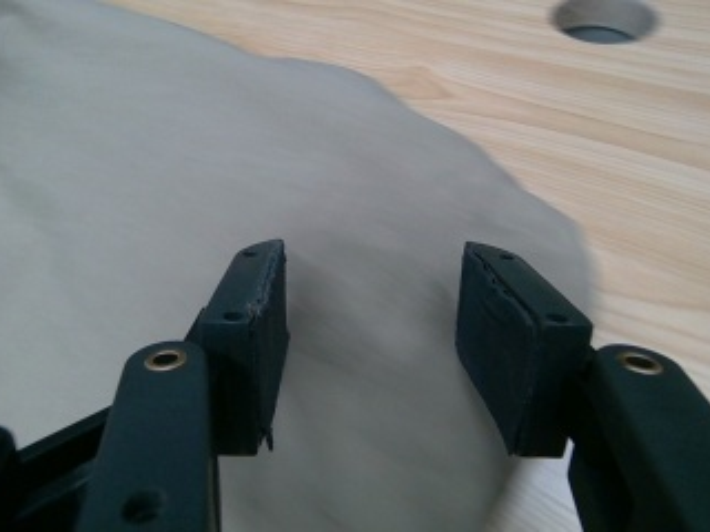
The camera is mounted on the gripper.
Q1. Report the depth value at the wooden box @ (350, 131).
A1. I don't see any wooden box in this image.

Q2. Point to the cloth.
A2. (85, 222)

